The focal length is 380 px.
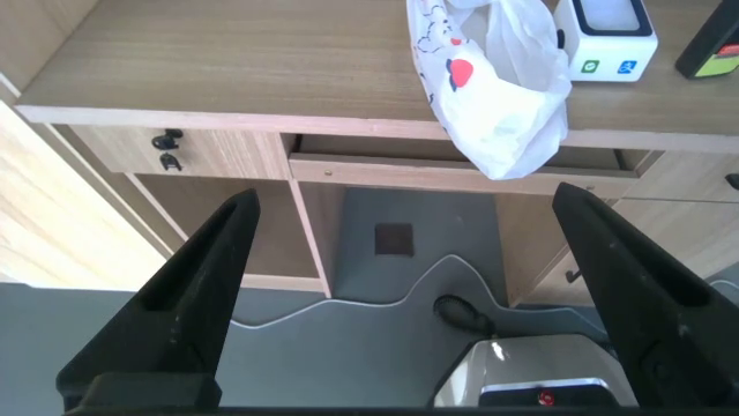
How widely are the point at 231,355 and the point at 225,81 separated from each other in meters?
0.756

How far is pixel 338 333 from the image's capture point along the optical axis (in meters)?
1.006

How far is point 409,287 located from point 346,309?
0.603ft

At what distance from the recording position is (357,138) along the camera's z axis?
53.7 cm

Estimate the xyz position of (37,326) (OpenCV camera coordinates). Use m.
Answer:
(-0.899, 0.295, 1.033)

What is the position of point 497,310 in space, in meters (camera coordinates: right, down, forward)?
(0.350, 0.253, 1.035)

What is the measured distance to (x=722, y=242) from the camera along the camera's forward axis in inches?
26.85

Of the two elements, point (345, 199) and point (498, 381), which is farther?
point (345, 199)

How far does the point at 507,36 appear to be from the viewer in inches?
20.07

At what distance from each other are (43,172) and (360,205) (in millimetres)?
790

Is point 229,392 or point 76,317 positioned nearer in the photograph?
point 229,392

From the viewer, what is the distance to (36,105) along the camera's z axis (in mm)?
460

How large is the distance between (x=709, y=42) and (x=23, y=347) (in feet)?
5.014

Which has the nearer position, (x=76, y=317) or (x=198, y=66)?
(x=198, y=66)

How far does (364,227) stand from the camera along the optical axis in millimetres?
1171

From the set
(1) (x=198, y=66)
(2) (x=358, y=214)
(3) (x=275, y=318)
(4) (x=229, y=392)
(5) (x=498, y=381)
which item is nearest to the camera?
(1) (x=198, y=66)

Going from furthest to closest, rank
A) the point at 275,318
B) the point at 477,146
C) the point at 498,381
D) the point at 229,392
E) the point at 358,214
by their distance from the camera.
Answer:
the point at 358,214
the point at 275,318
the point at 229,392
the point at 498,381
the point at 477,146

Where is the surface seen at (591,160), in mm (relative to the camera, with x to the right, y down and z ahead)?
(322, -83, 545)

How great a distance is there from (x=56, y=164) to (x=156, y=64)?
8.97 inches

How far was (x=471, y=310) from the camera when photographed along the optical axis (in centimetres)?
102.6

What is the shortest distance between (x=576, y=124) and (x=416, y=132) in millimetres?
187

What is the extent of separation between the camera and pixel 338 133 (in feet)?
1.515

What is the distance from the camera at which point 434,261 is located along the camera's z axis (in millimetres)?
1108
